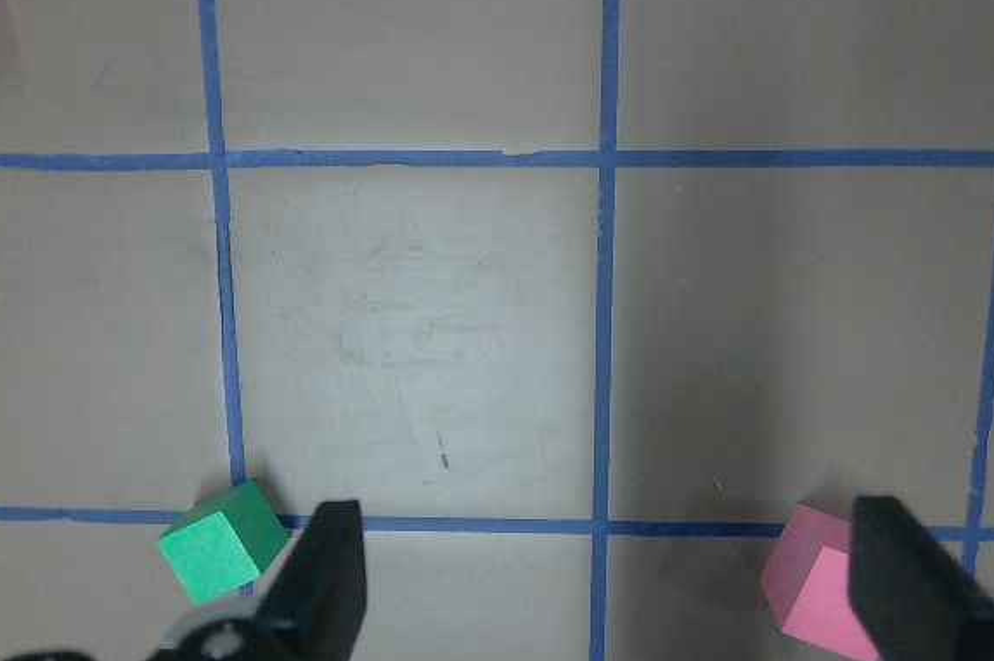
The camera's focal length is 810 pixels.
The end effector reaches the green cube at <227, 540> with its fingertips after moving 213 mm to the left, 164 mm down and 303 mm forward.
